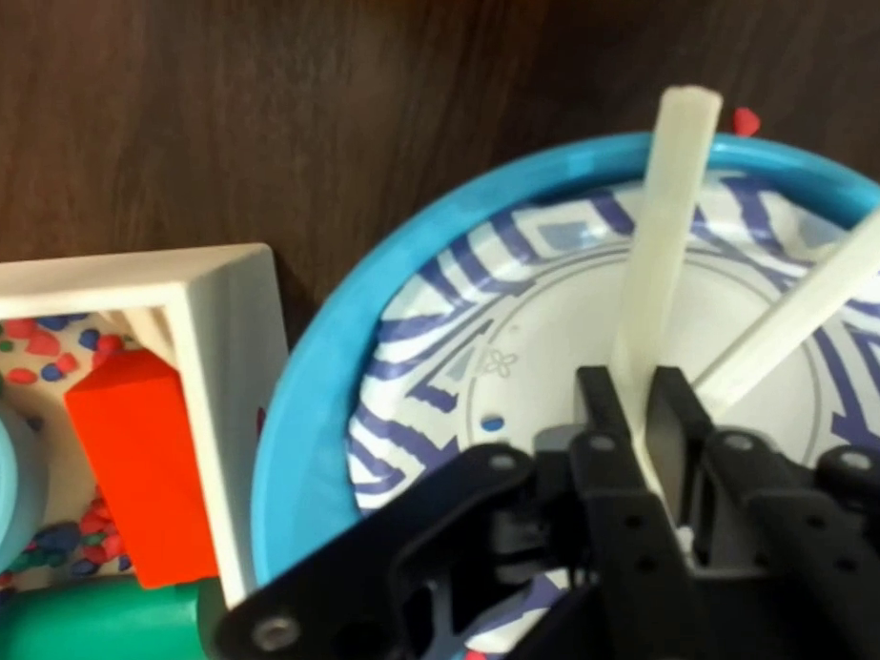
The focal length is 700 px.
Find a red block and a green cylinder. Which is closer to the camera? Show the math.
Red block: at (126, 400), depth ≈ 17.1 cm
Green cylinder: at (100, 629), depth ≈ 20.0 cm
Depths: 17.1 < 20.0
Closer to the camera: red block
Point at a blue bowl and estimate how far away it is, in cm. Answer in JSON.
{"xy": [303, 507], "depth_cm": 16.0}
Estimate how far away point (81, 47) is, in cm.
18.5
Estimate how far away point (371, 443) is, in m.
0.167
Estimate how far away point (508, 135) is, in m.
0.195
